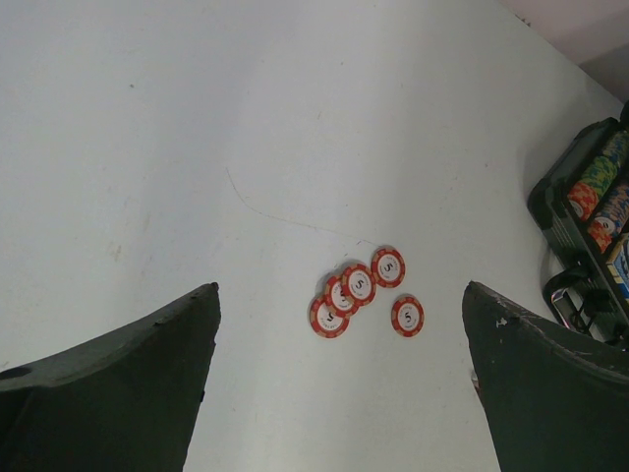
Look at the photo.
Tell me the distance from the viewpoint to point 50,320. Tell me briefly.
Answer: Point 50,320 sits about 0.286 m away.
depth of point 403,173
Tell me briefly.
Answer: Estimated at 0.440 m.
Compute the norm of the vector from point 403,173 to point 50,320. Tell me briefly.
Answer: My estimate is 0.330 m.
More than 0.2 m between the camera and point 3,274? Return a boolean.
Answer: true
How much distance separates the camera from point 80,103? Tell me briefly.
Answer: Maybe 0.312 m.
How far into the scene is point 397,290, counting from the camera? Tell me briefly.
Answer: Depth: 0.416 m.
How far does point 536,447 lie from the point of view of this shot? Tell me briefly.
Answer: 0.088 m.
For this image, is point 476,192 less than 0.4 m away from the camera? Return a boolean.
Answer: false
